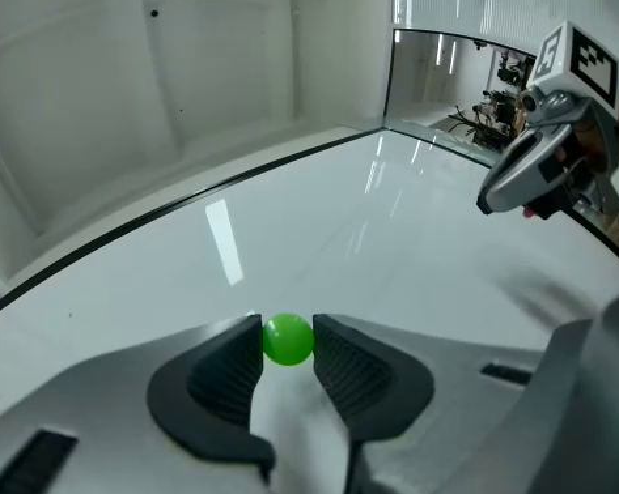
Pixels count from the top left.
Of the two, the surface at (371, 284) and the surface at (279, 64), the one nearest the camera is the surface at (371, 284).
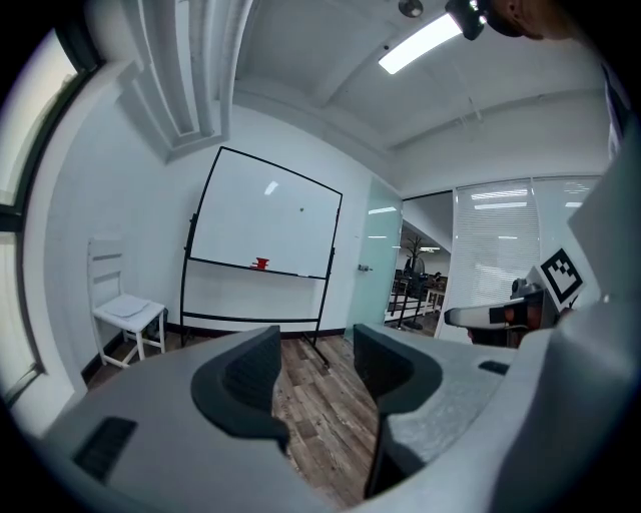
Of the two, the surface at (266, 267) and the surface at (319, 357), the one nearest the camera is the surface at (266, 267).
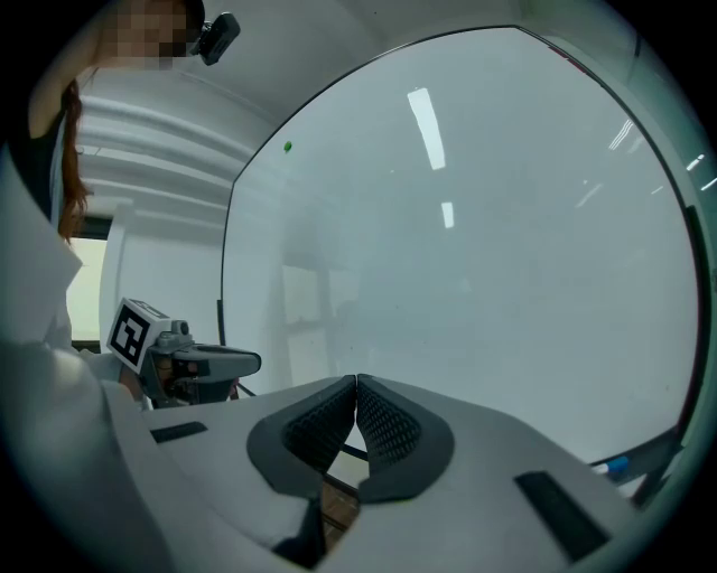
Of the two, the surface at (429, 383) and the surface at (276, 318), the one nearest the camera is the surface at (429, 383).
